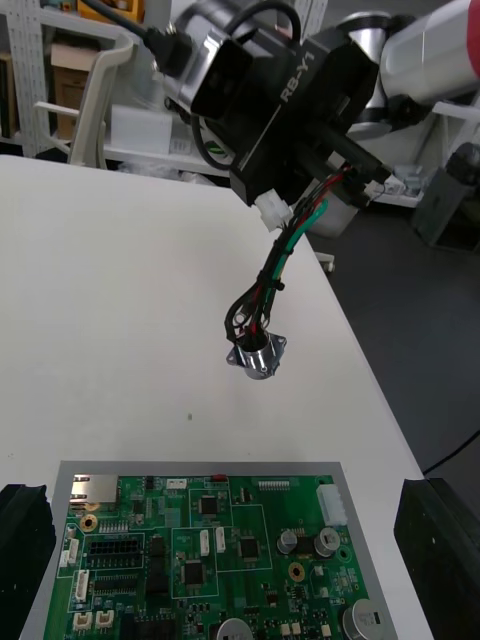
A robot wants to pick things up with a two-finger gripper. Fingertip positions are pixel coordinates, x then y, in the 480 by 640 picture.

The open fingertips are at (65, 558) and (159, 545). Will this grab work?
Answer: Yes

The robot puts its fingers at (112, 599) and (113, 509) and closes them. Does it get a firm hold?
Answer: No

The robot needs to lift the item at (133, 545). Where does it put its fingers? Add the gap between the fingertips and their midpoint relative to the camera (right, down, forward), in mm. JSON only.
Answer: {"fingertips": [[73, 549], [153, 550]], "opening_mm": 41, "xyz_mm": [-66, 126, 211]}

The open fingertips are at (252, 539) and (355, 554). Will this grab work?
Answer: Yes

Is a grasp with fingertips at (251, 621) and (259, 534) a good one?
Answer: No

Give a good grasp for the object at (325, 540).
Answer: [[301, 515], [308, 576]]

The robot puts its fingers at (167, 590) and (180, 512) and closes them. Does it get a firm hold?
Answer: No

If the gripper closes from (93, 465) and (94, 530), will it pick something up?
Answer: Yes

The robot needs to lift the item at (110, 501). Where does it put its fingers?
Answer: [[88, 531], [100, 465]]

